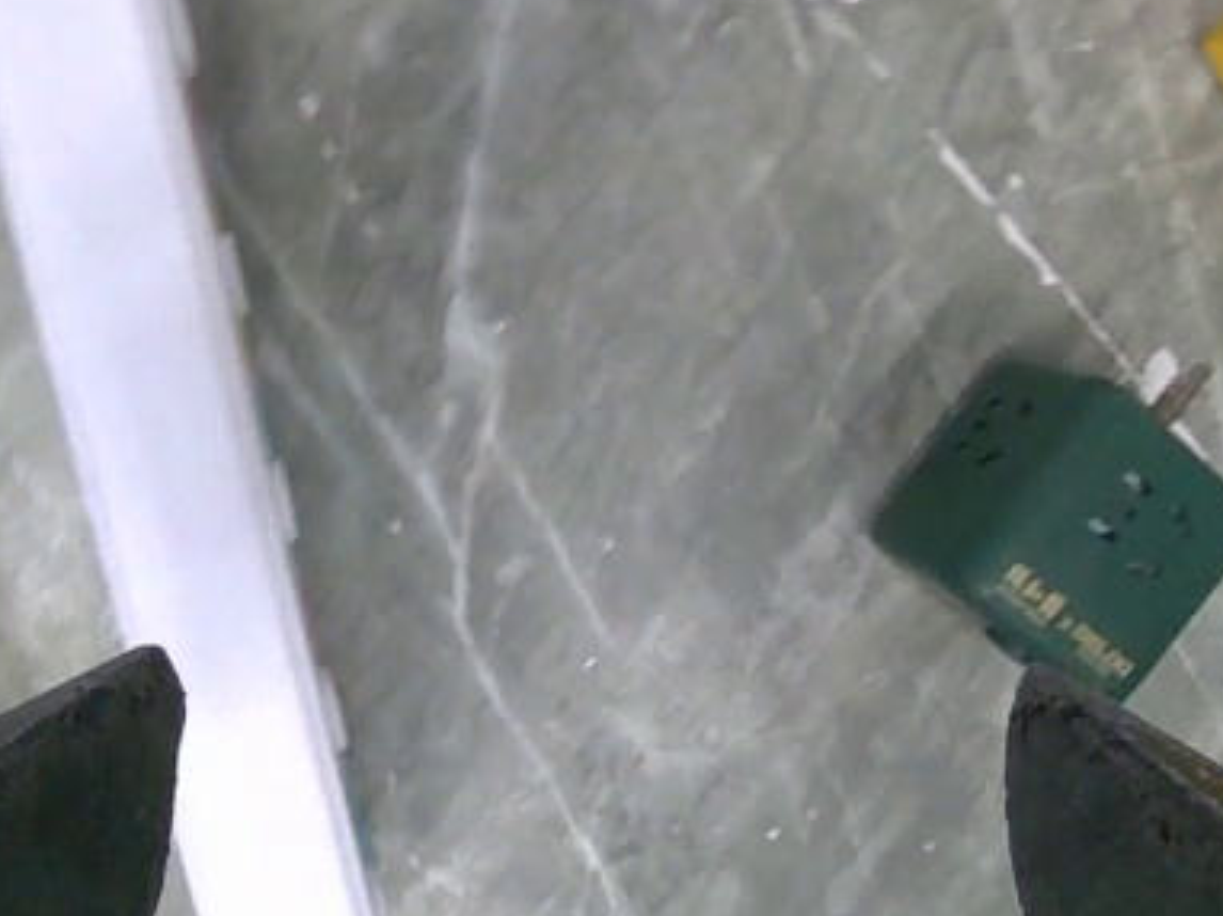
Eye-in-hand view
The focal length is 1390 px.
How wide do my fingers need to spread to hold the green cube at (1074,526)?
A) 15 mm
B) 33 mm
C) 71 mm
C)
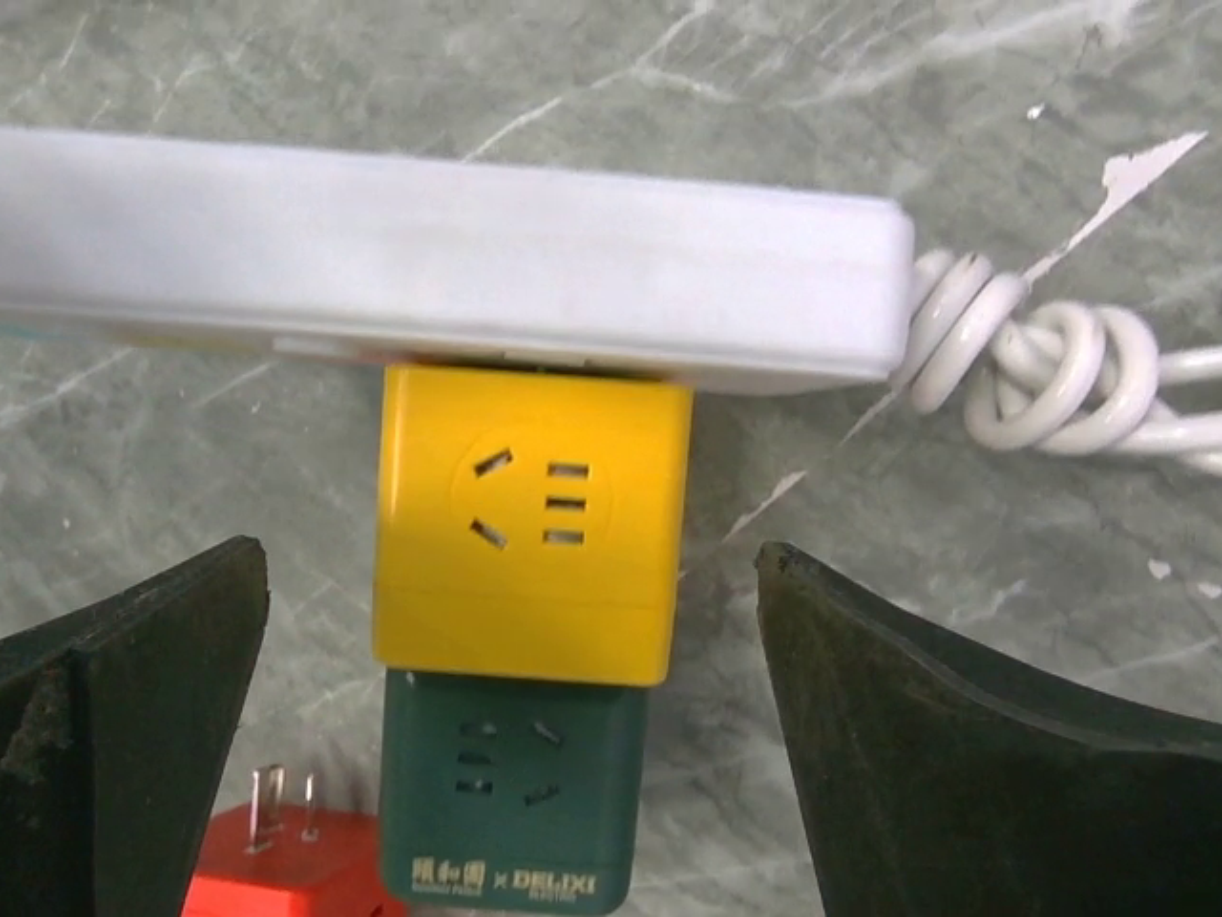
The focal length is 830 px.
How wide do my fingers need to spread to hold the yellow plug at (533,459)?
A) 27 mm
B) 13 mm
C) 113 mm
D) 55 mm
D)
